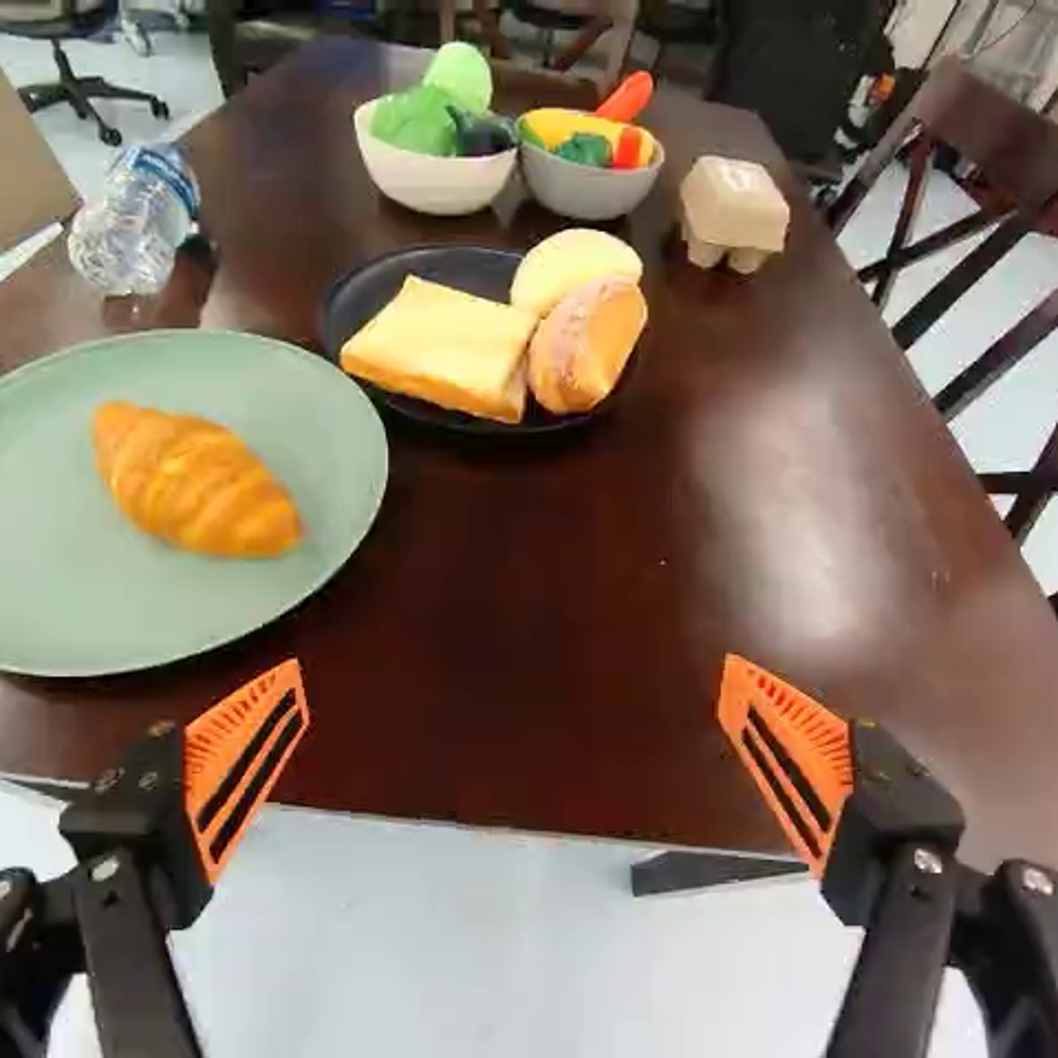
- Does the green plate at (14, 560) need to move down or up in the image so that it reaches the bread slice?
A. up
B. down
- A
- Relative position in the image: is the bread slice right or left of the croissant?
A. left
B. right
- B
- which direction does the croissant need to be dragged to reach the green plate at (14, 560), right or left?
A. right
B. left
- B
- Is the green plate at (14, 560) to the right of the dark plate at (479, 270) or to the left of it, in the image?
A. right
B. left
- B
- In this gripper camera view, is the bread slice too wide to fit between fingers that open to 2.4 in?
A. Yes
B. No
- A
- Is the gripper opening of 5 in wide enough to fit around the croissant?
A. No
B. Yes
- B
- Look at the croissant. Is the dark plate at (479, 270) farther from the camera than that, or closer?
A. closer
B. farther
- B
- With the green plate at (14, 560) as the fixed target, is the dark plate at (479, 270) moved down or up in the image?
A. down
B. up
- A
